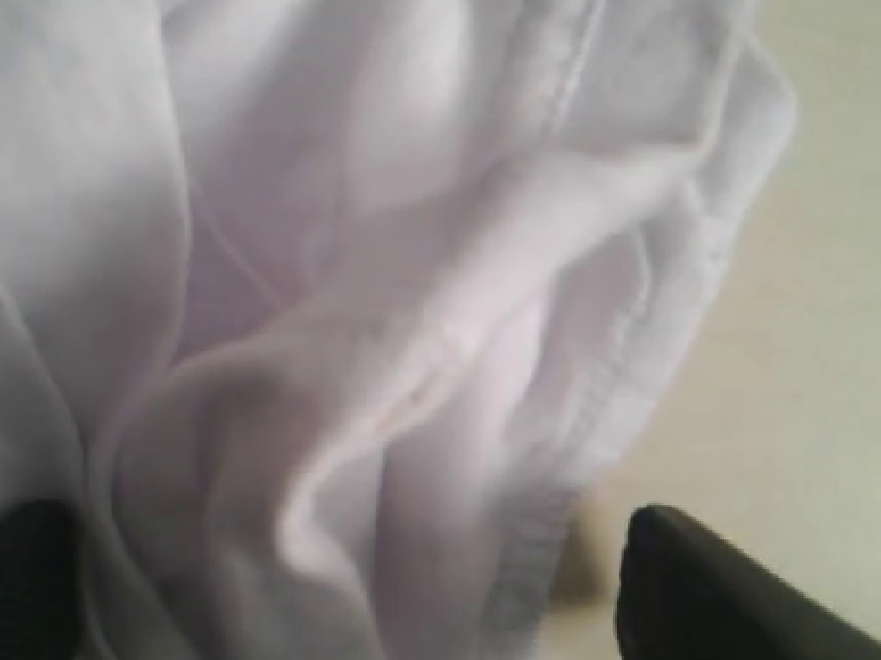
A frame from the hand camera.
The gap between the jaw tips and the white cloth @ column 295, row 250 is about 44 mm.
